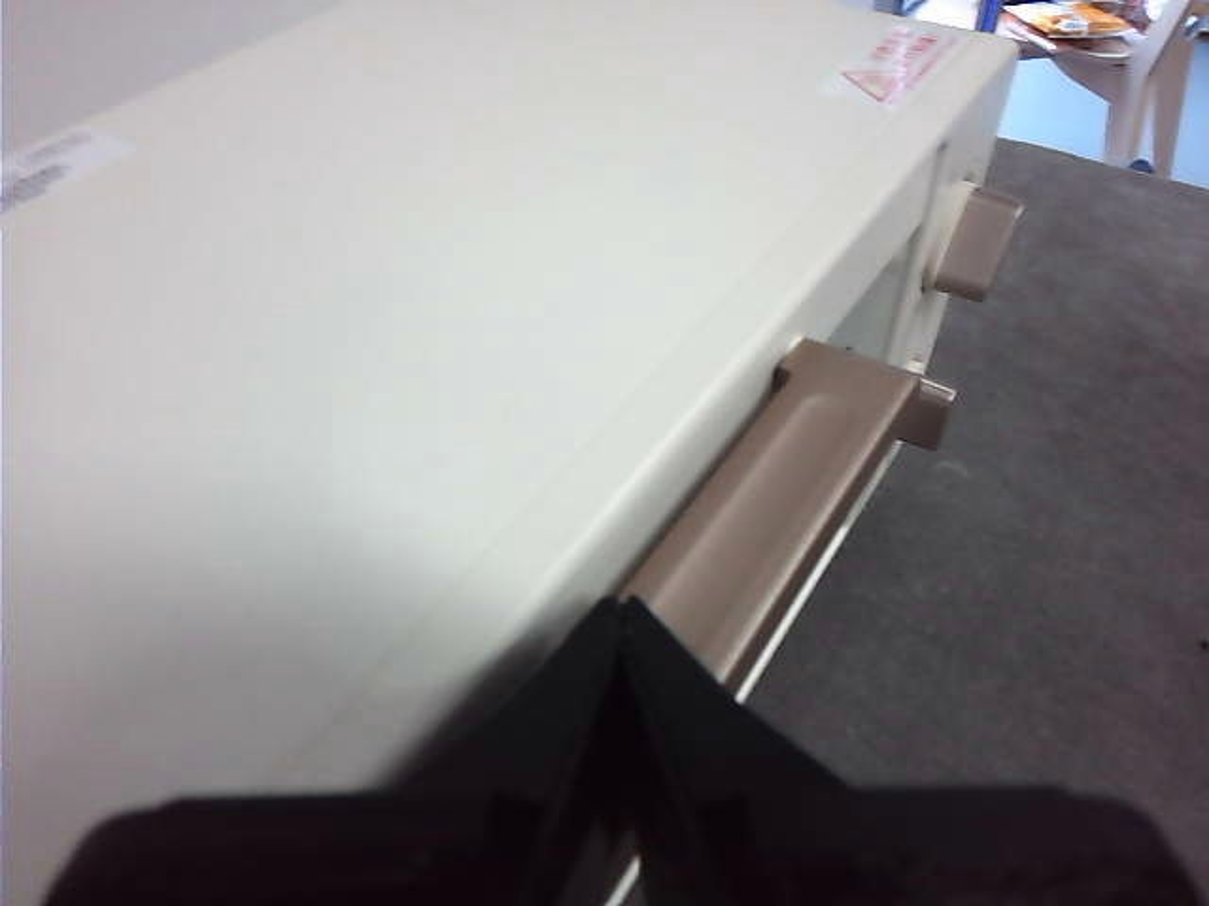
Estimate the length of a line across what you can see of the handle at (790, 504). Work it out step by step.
True size ~ 2.7 cm
Edges: (724, 455), (839, 541)
Apparent size = sqrt((839 - 724)**2 + (541 - 455)**2) = 144 px
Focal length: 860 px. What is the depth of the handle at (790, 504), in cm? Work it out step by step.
Depth = focal length * true size / apparent size = 860 * 2.7 / 144 = 16.1 cm
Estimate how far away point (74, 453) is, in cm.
15.2
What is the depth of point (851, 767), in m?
0.32
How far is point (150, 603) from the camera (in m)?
0.13
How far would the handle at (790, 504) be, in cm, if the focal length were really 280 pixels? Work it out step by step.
Depth = focal length * true size / apparent size = 280 * 2.7 / 144 = 5.2 cm
